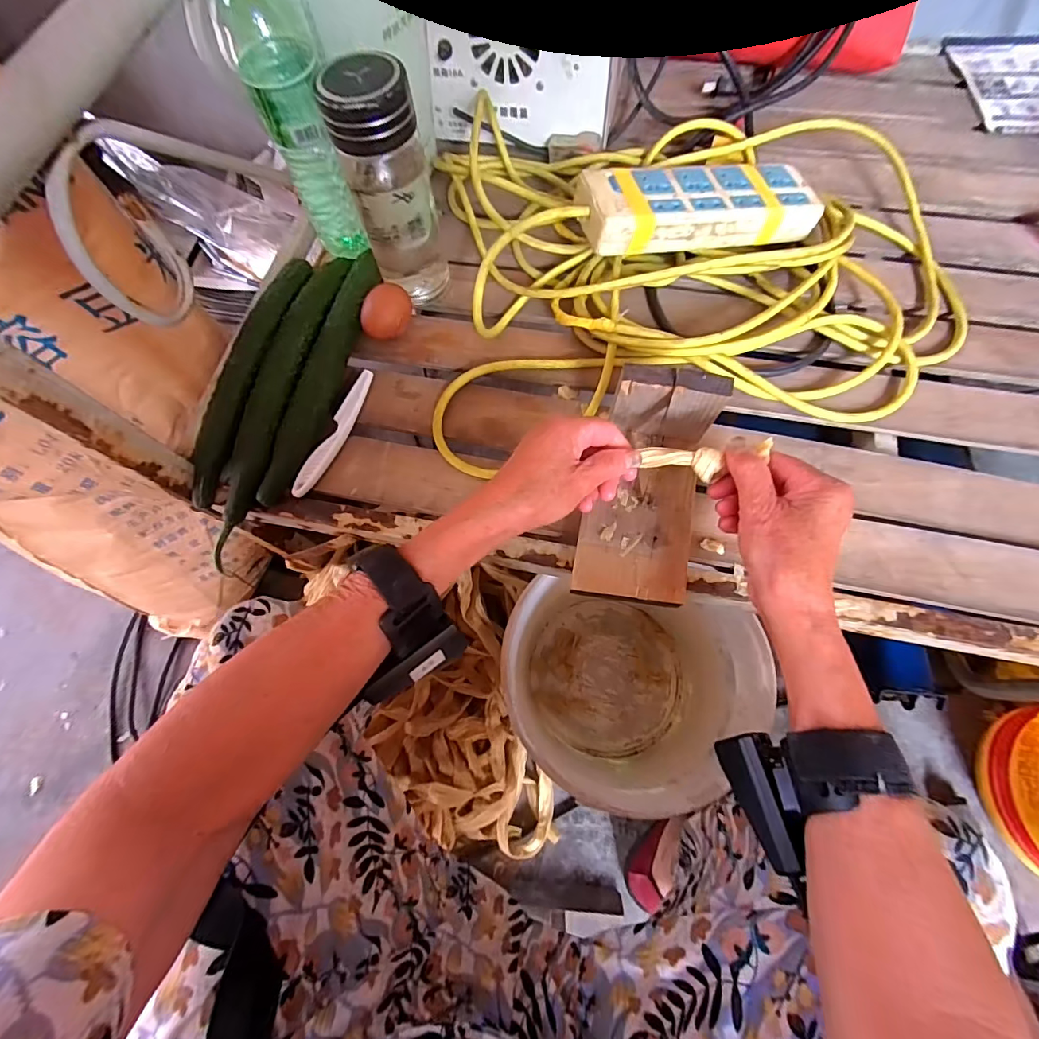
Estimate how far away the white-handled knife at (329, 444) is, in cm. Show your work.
Opposite edges: (373, 373), (296, 498)
Real size parallel to the image plane ≈ 13.5 cm
Size in the image = √((373 - 296)² + (498 - 373)²) = 147 px
Focal length ≈ 460 px
Distance from the camera = focal length × real size / size in the image = 460 × 13.5 / 147 = 42.2 cm
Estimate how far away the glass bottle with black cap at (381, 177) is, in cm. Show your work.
Opposite edges: (353, 52), (416, 306)
Real size parallel to the image plane ≈ 23.3 cm
Size in the image = √((416 - 353)² + (306 - 52)²) = 262 px
Distance from the camera = focal length × real size / size in the image = 460 × 23.3 / 262 = 40.9 cm
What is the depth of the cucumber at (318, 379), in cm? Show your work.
Opposite edges: (373, 256), (271, 507)
Real size parallel to the image plane ≈ 25.6 cm
Size in the image = √((373 - 271)² + (507 - 256)²) = 271 px
Distance from the camera = focal length × real size / size in the image = 460 × 25.6 / 271 = 43.5 cm
